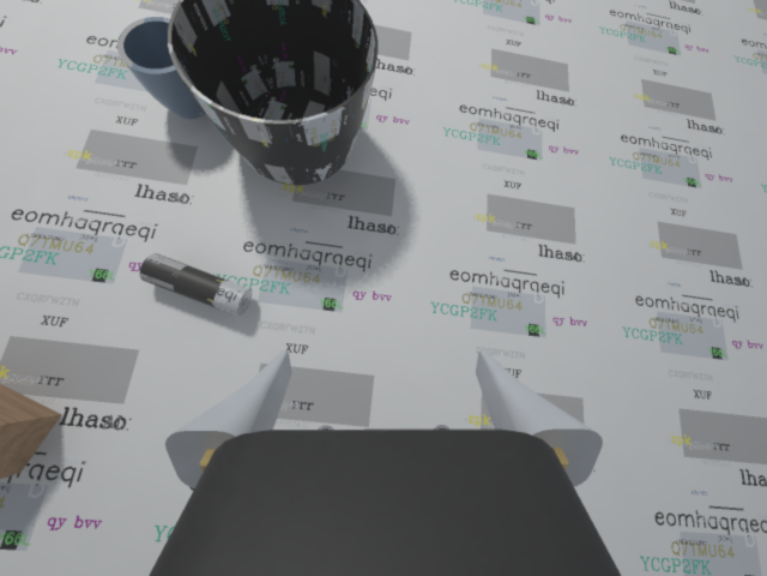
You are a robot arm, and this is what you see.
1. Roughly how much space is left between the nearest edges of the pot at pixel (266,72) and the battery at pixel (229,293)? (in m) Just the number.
0.086
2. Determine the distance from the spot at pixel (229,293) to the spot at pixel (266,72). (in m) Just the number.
0.189
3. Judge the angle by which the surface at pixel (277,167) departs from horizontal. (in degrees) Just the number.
80
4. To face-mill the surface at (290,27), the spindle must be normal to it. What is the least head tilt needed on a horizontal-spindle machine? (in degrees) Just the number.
9
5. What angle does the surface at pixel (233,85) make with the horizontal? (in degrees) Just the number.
79
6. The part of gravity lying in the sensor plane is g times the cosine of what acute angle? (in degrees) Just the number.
75
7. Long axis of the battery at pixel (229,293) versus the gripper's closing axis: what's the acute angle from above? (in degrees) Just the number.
20
